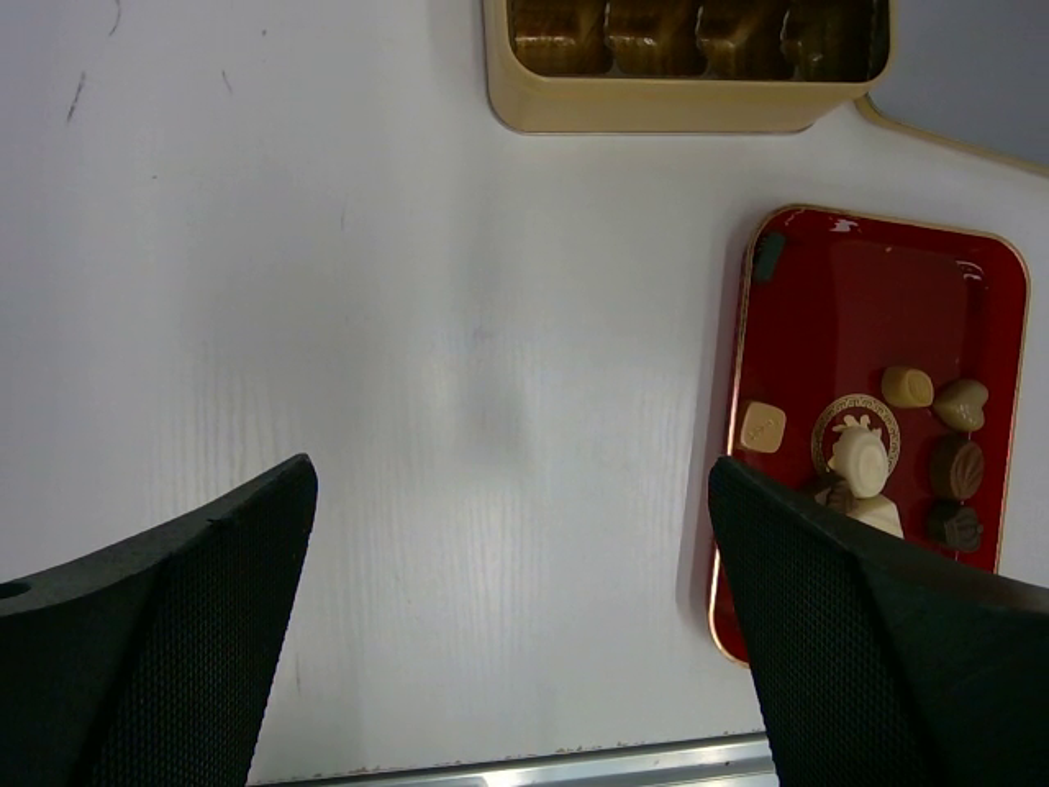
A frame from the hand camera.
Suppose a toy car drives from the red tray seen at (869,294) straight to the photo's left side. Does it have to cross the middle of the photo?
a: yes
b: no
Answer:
a
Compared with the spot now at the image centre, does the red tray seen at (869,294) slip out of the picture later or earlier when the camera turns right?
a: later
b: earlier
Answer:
a
